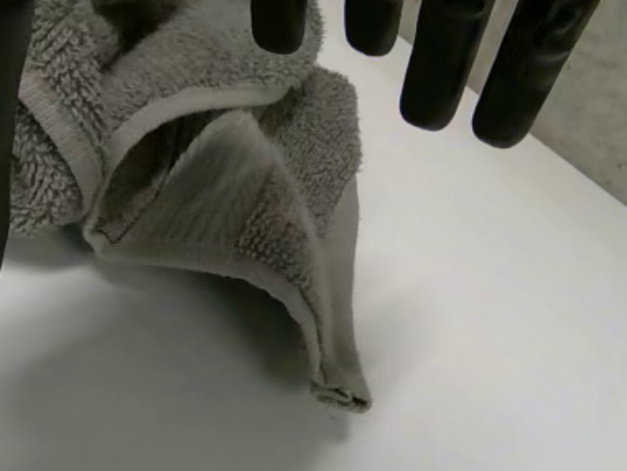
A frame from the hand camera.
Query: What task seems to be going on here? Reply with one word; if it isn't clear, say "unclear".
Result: unclear
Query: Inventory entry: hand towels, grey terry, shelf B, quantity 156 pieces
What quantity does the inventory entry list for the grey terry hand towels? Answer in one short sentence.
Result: The entry lists 156 pieces.
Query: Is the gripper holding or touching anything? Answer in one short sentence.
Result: The black fingers in view at the top aren't clearly holding or touching anything.
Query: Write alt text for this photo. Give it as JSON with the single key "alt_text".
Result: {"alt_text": "A crumpled grey towel on a smooth white surface, with black gripper fingers at the top edge."}
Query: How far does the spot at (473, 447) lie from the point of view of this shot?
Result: 8.8 inches
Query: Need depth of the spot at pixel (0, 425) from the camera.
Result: 5.5 inches
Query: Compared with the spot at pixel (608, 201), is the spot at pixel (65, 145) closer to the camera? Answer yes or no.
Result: yes
